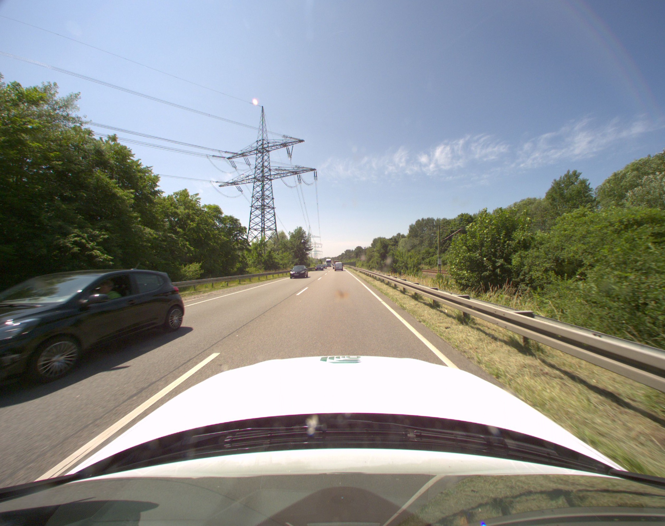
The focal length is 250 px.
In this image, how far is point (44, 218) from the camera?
11341 mm

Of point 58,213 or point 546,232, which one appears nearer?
point 546,232

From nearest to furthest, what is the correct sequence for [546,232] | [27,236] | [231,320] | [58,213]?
[231,320] → [546,232] → [27,236] → [58,213]

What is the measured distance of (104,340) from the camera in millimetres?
4147

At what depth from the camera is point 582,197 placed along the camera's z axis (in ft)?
137

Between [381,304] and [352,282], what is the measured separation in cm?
1068

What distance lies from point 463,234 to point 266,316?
10.1 m

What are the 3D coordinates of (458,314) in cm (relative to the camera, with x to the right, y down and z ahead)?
(297, 127, 606)

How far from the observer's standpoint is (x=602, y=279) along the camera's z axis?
476cm

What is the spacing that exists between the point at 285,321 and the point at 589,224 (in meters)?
10.2

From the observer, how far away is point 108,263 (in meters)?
12.3

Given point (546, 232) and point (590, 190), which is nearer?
point (546, 232)

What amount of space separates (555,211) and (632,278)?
55.0m

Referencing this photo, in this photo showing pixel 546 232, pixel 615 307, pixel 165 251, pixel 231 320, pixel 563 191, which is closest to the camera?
pixel 615 307

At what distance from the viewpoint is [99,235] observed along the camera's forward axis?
42.6ft

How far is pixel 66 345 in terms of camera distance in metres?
3.95

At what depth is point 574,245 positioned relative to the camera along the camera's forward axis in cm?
790

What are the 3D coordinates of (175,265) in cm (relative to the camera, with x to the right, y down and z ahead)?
(-1489, 34, 2284)

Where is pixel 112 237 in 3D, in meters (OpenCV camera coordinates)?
(-12.14, -1.29, 13.44)

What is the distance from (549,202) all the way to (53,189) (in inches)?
2632

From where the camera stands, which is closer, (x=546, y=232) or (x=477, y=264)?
(x=546, y=232)

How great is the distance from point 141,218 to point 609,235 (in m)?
25.6

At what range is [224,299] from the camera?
11.6 m
